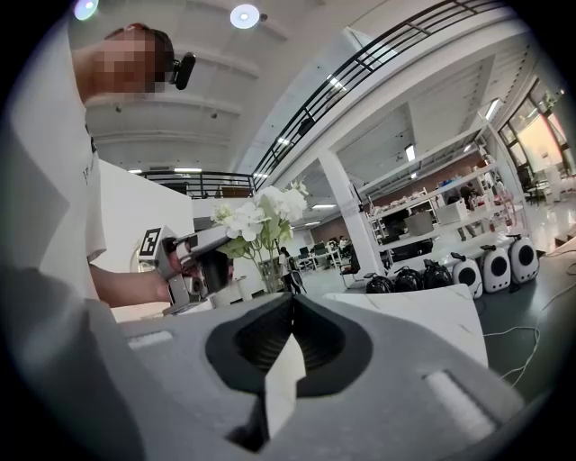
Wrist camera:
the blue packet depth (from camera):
No blue packet visible.
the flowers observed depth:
0.19 meters.
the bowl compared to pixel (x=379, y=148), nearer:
Not in view.
